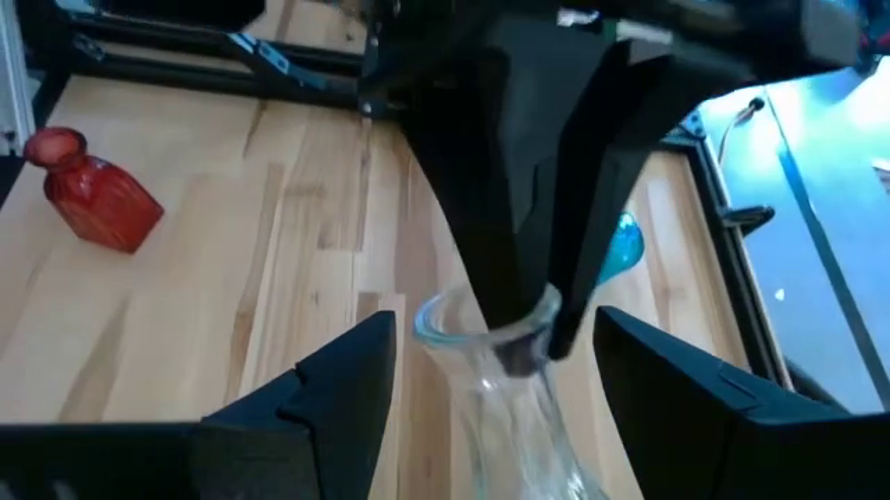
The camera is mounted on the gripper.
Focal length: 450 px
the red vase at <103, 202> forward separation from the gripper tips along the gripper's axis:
24.9 centimeters
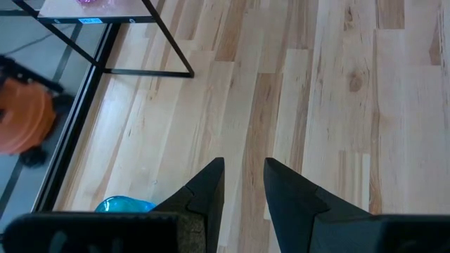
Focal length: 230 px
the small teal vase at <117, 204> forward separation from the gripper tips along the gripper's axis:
13.8 centimeters
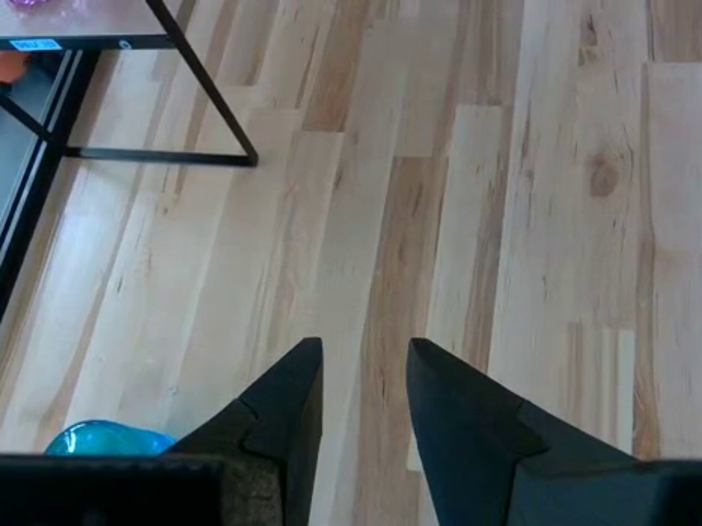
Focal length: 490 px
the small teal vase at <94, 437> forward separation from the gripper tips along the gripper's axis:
13.8 centimeters
